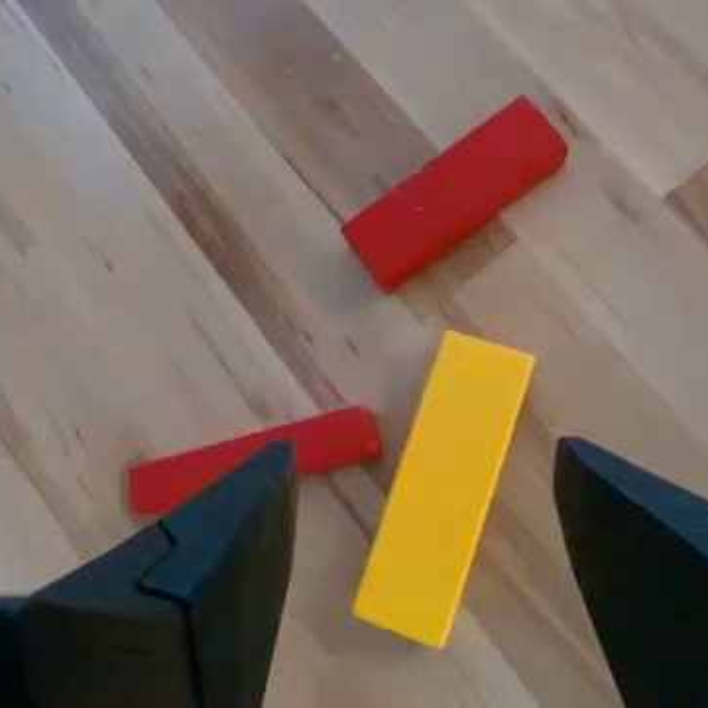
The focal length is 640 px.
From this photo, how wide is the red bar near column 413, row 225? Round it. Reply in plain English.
I'd estimate 0.03 m.
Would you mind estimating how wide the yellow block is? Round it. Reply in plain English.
roughly 0.03 m
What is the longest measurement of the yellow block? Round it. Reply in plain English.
Maybe 0.09 m.
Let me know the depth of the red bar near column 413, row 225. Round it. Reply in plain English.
I'd estimate 0.21 m.
